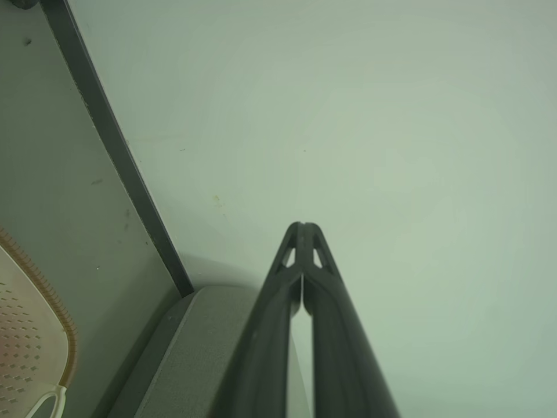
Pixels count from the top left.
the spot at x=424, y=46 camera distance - 0.45 metres.
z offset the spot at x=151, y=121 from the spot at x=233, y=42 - 0.10 metres.
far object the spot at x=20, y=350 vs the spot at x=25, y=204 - The spot at x=25, y=204.
